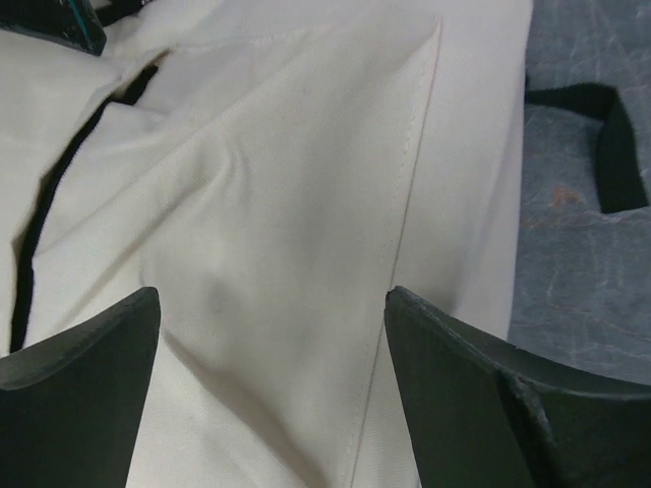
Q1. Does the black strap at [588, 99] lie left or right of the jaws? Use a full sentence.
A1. From the hand's current position, the black strap at [588, 99] is to the right.

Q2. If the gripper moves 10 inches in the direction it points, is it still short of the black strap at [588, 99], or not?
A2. no

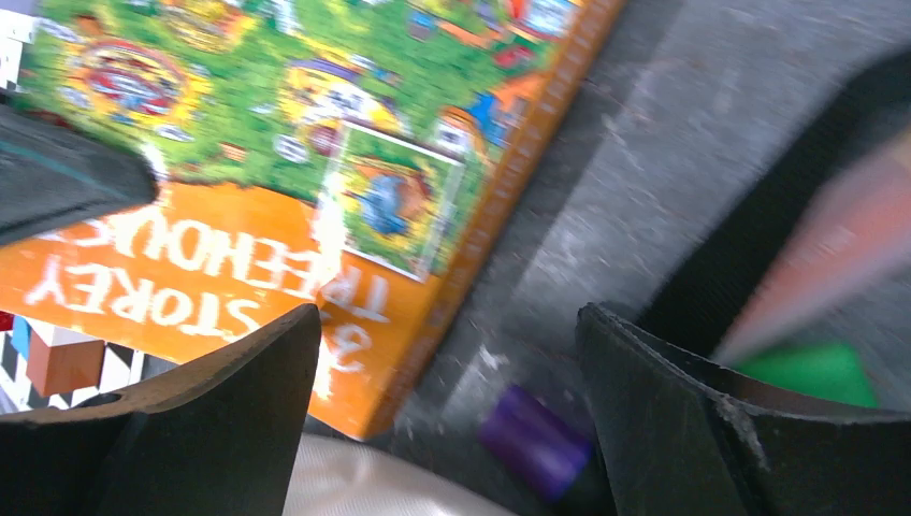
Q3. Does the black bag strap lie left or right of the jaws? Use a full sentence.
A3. From the hand's current position, the black bag strap is to the right.

